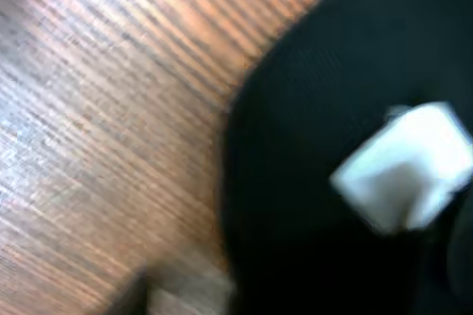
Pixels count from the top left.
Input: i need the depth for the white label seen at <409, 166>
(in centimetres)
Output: 8.6
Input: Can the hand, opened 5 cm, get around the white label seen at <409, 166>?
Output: Yep
